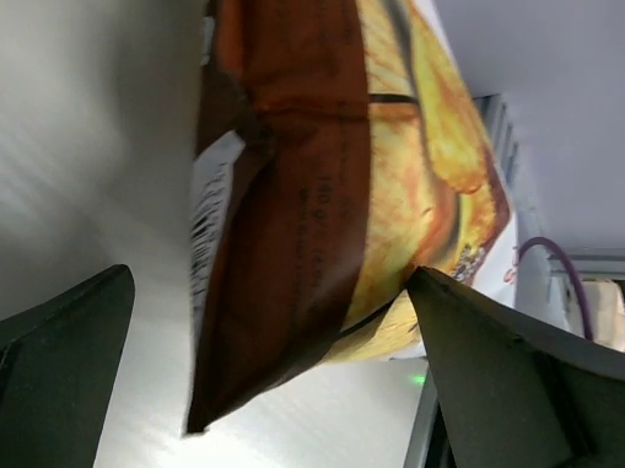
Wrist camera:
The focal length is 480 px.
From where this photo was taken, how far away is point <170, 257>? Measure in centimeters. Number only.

16.5

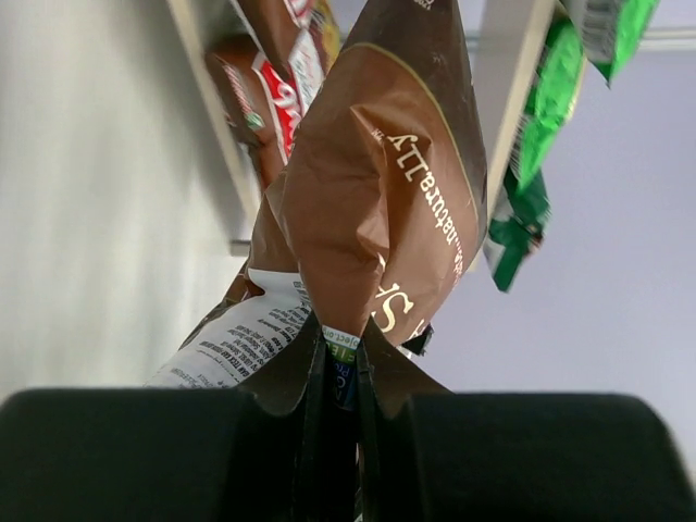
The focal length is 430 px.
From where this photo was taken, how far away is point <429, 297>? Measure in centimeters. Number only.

13.9

